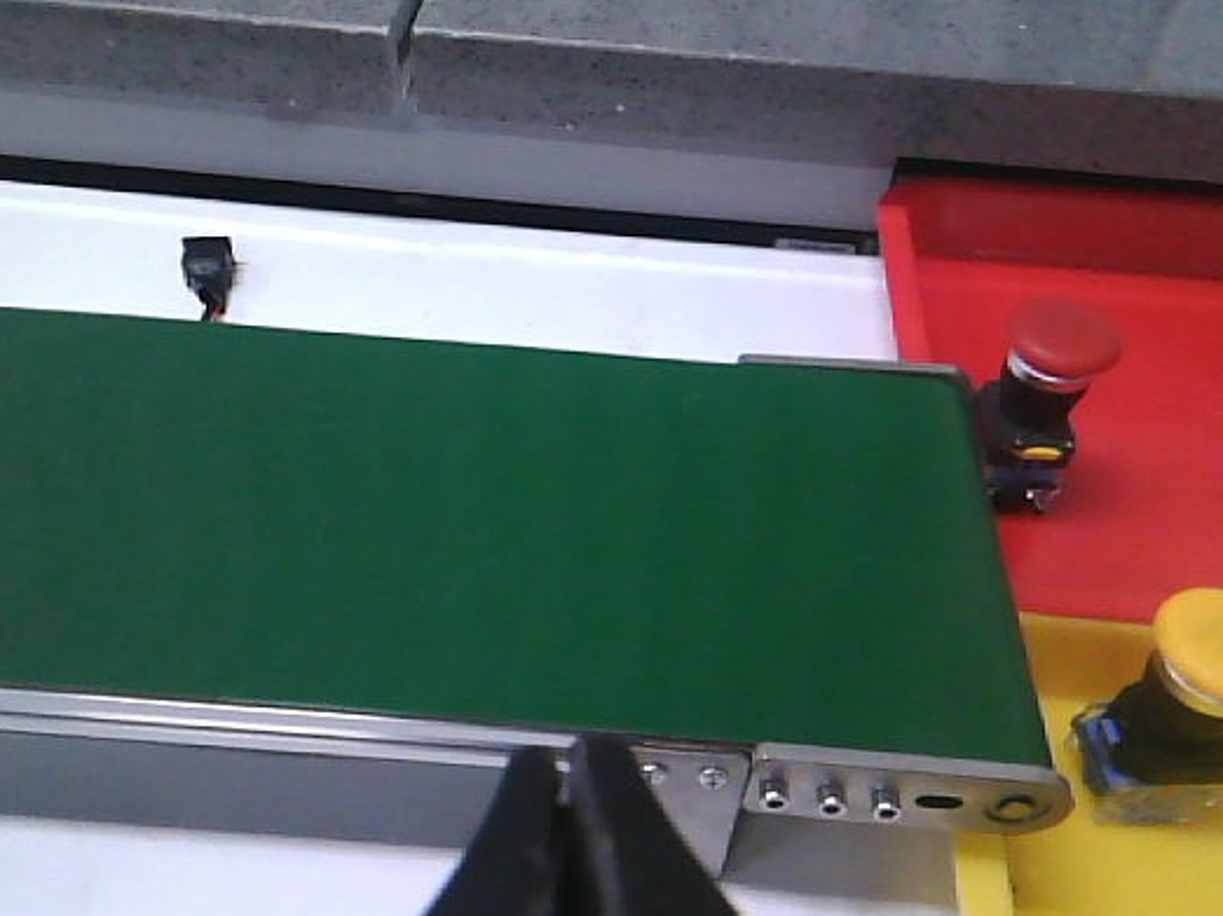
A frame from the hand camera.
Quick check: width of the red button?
1.4 inches.
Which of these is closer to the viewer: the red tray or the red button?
The red button.
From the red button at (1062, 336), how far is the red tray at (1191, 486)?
4.3 inches.
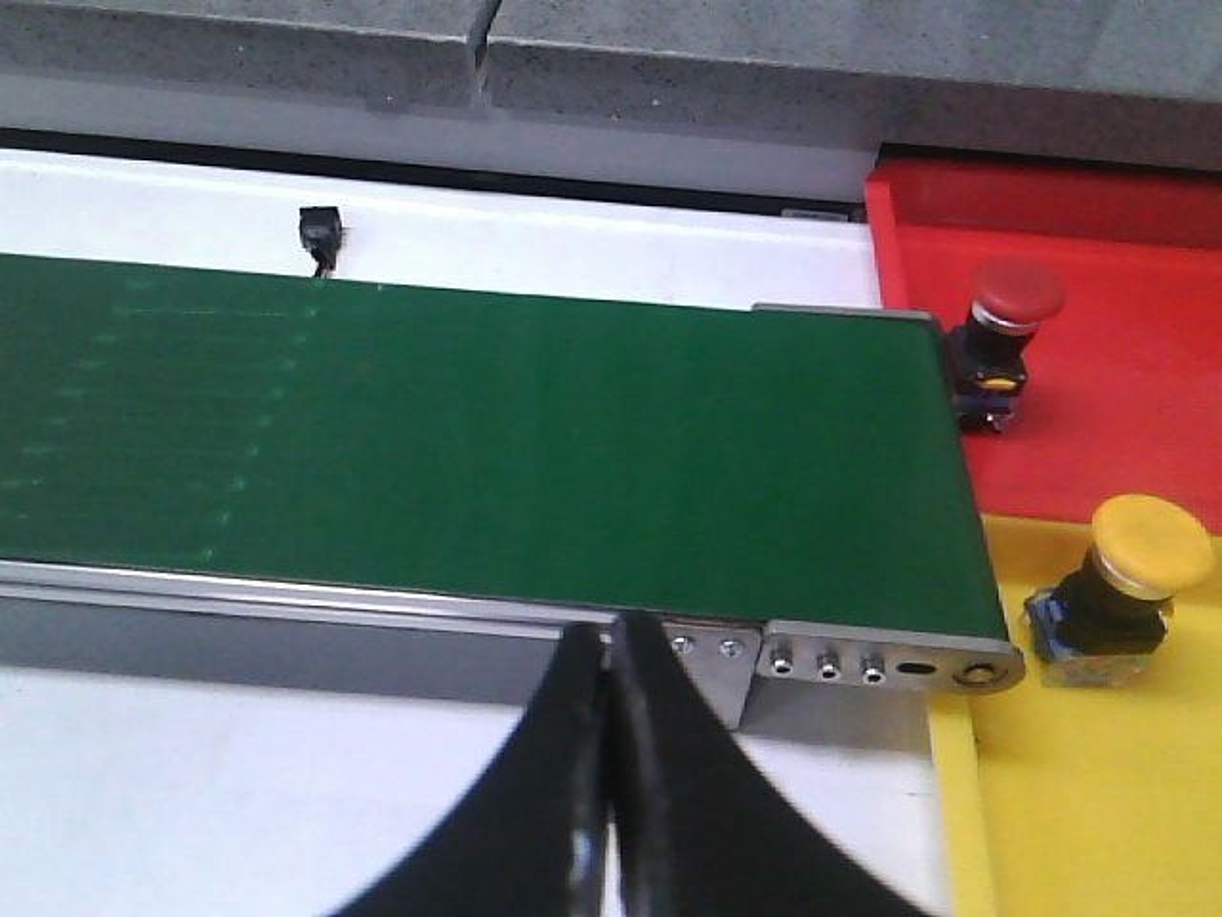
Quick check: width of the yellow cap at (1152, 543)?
1.5 inches.
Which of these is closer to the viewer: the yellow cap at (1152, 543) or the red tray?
The yellow cap.
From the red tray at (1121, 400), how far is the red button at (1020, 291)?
4.4 inches.
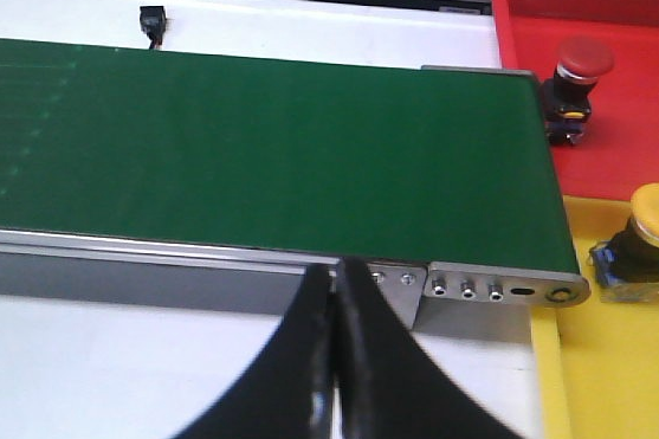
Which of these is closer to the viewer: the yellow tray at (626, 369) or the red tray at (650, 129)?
The yellow tray.
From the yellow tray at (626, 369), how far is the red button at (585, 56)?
7.7 inches.
